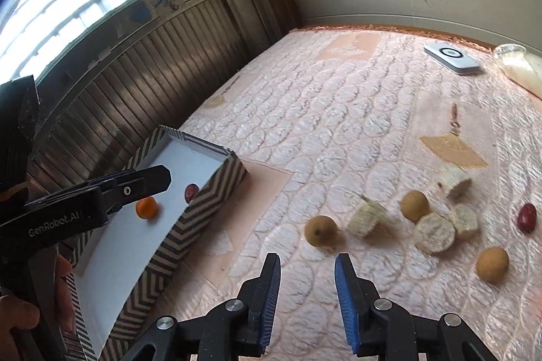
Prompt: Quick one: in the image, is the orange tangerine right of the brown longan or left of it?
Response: left

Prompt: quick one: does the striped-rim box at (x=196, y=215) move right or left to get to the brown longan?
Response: right

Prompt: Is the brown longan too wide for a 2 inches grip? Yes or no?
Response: no

